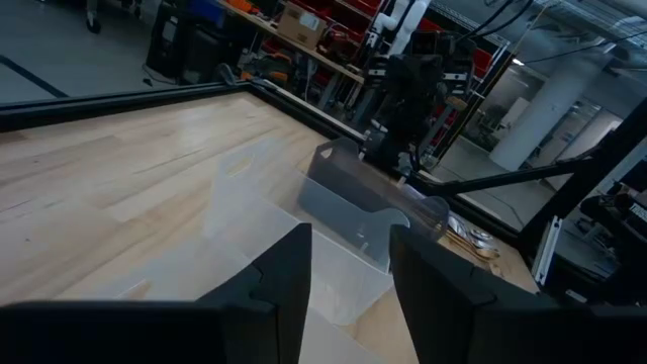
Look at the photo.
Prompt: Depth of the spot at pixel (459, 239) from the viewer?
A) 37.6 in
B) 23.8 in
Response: B

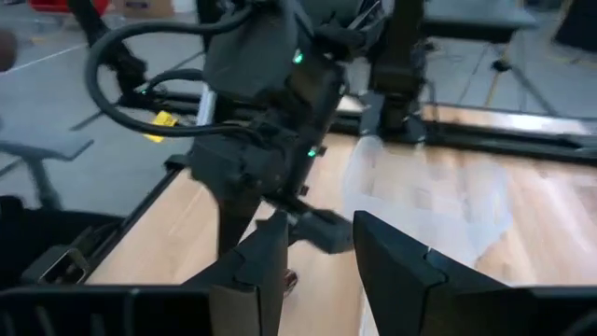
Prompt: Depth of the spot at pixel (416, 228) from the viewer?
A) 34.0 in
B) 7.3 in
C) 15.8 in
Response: C

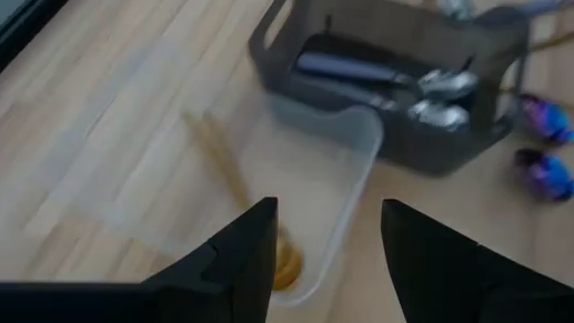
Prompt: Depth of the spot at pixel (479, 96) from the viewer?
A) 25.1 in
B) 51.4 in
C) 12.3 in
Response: C

